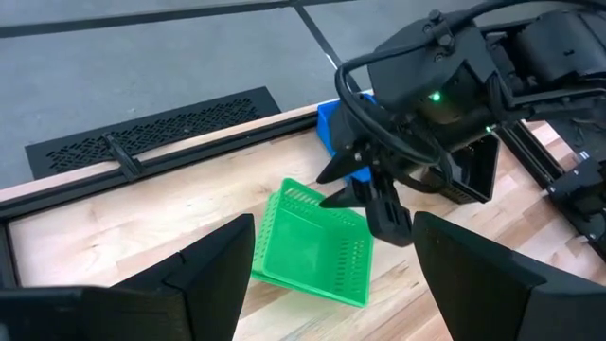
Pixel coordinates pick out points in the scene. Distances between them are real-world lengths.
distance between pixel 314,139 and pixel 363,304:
28.4 centimetres
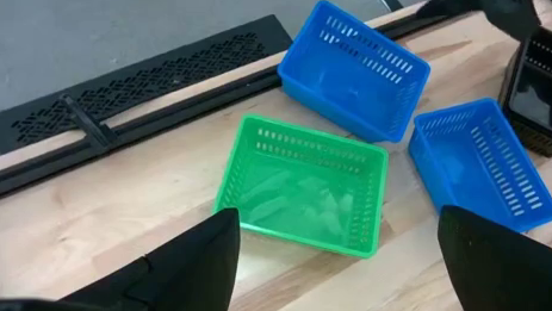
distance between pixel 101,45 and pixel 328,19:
129.9 centimetres
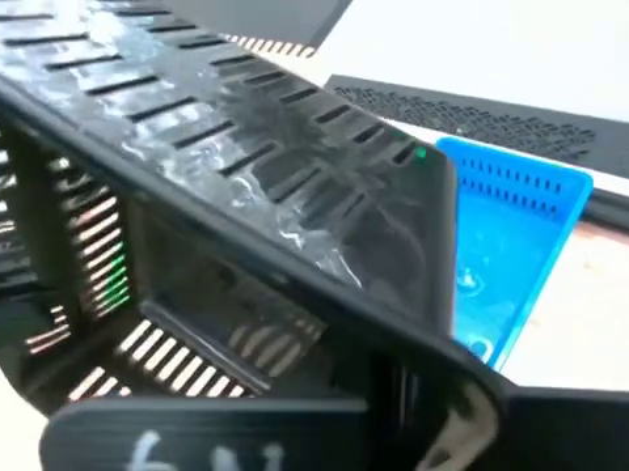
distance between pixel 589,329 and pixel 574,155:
40.8 centimetres
